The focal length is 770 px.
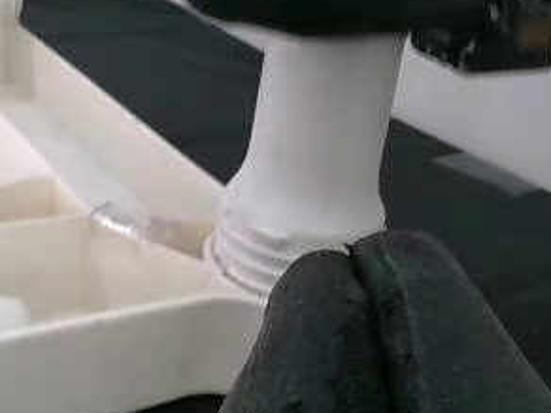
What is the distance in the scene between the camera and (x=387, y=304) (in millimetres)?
77

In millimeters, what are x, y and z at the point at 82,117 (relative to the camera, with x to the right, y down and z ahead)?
(-99, -45, 396)

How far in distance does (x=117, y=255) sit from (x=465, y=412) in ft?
0.657

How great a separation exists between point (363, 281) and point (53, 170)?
212mm

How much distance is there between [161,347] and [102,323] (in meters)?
0.022

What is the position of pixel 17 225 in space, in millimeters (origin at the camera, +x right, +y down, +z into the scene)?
(-78, 6, 235)

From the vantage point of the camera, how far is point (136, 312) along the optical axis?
20.7 centimetres

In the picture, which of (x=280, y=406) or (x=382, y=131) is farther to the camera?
(x=382, y=131)

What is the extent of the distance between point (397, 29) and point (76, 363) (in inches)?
4.68

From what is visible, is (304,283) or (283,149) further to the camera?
(283,149)

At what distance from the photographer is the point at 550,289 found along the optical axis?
370 millimetres

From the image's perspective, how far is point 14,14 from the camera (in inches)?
16.11

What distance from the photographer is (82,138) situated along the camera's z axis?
396 millimetres

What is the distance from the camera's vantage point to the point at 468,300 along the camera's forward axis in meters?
0.076

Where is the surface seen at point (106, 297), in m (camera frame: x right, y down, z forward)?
(-0.056, 0.030, 0.258)

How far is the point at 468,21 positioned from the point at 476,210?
0.261m

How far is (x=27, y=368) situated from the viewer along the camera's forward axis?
196 mm

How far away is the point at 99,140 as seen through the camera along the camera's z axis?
0.381 meters

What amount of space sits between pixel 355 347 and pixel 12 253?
187 mm

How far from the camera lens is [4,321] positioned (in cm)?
22.3
